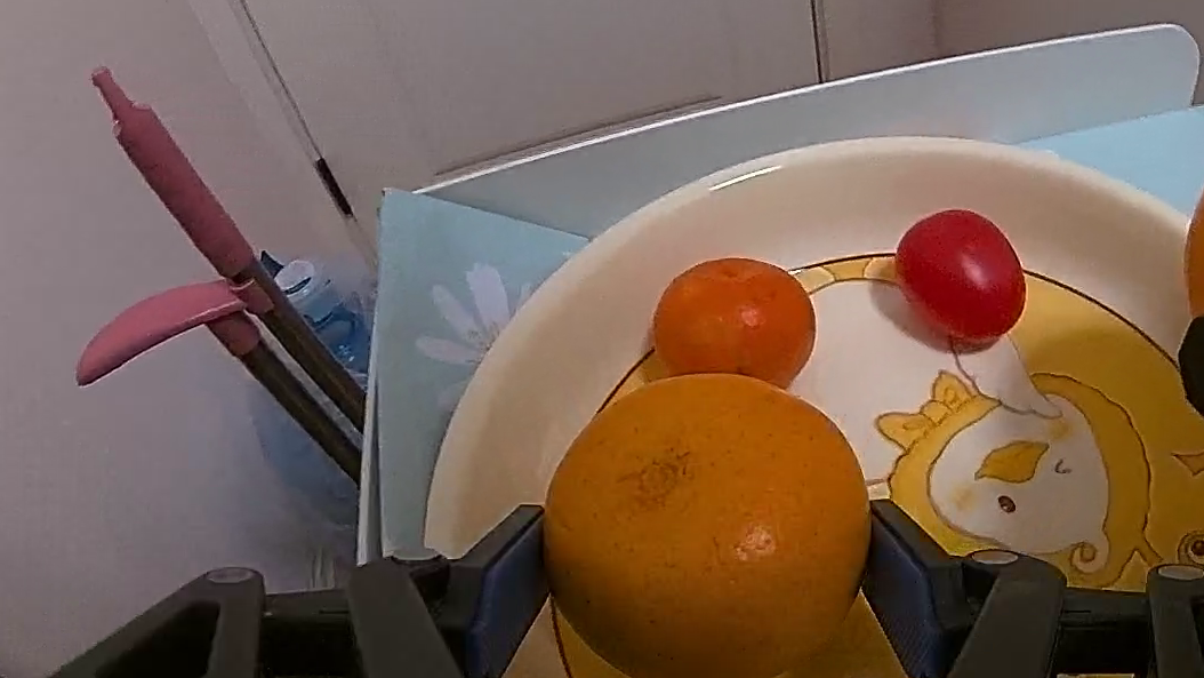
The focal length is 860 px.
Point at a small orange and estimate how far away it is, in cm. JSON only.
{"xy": [708, 513], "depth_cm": 12.5}
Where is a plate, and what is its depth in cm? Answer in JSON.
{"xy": [1058, 441], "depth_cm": 19.2}
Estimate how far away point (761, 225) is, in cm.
23.0
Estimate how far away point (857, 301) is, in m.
0.230
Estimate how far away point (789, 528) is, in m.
0.126
